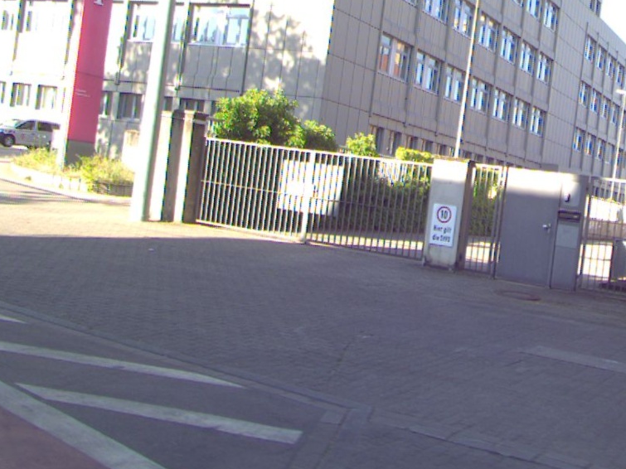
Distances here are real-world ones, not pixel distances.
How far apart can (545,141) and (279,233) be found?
188 ft

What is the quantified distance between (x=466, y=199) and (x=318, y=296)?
200 inches

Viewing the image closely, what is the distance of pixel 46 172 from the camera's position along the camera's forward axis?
85.8ft

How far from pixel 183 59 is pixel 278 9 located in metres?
6.85

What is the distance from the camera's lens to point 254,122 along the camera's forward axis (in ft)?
65.7

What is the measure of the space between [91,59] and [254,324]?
2039 cm

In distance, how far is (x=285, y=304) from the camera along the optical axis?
10194 millimetres

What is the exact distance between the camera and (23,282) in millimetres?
9876

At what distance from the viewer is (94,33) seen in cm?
2704

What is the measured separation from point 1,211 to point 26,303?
33.0 ft

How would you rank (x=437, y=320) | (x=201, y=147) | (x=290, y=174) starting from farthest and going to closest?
(x=201, y=147) → (x=290, y=174) → (x=437, y=320)

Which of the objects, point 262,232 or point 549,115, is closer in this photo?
point 262,232

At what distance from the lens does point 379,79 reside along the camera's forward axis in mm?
47684

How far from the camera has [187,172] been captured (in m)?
18.8

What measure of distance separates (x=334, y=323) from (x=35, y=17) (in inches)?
2045

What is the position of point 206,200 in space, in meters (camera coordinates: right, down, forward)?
(-2.38, -0.78, 19.93)

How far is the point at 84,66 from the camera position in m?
27.0

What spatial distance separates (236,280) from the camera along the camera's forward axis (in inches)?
464

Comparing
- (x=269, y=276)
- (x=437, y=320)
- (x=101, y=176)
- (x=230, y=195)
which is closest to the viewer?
(x=437, y=320)

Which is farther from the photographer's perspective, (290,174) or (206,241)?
(290,174)

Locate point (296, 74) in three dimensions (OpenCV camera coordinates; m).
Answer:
(-0.75, -8.16, 43.96)

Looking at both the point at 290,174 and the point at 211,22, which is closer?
the point at 290,174

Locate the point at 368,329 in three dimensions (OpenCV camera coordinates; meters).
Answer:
(0.64, 1.01, 9.13)
